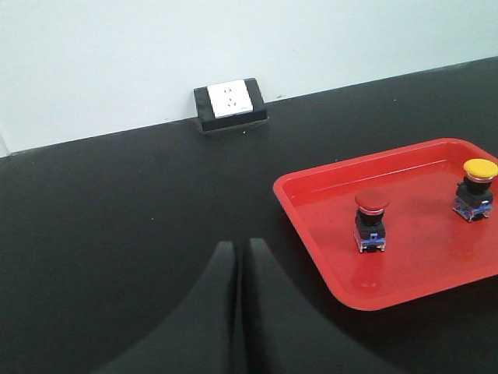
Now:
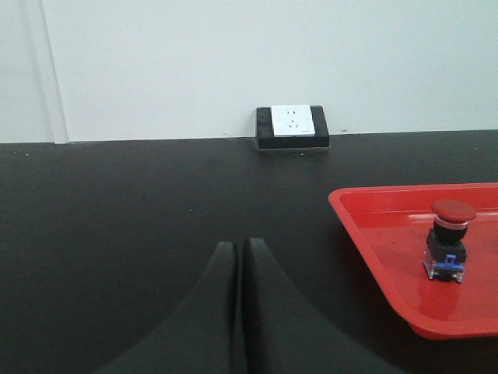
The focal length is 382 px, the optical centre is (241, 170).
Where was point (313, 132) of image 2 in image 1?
[250, 108]
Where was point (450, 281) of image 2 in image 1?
[376, 251]
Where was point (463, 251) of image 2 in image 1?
[382, 229]
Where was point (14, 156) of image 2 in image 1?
out of view
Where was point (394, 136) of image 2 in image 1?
[324, 96]
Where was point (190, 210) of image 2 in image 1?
[151, 218]
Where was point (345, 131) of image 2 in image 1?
[279, 97]
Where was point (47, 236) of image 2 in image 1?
[24, 273]
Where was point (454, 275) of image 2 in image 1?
[378, 246]
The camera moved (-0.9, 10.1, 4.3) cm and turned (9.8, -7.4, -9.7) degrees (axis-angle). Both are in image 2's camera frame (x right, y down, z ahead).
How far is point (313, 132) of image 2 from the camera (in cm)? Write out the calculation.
Match in image 1: (250, 108)
Lens distortion: small
With the camera's turn undone = (250, 108) rotated by (-9.8, 7.4, 9.7) degrees = (304, 180)
Disparity in y = 180 - 132 = 48 px
Pixels from centre = 180 - 170 = 10 px
Depth = (focal length × move down - pixels from centre × move ahead) / disparity = (382 × 10.1 - 10 × 4.3) / 48 = (3858.2 - 43) / 48 = 3815.2 / 48 = 79.5 cm
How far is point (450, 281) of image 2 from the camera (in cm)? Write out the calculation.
Match in image 1: (376, 251)
Lens distortion: small
With the camera's turn undone = (376, 251) rotated by (-9.8, 7.4, 9.7) degrees = (421, 359)
Disparity in y = 359 - 281 = 78 px
Pixels from centre = 359 - 170 = 189 px
Depth = (focal length × move down - pixels from centre × move ahead) / disparity = (382 × 10.1 - 189 × 4.3) / 78 = (3858.2 - 812.7) / 78 = 3045.5 / 78 = 39.0 cm
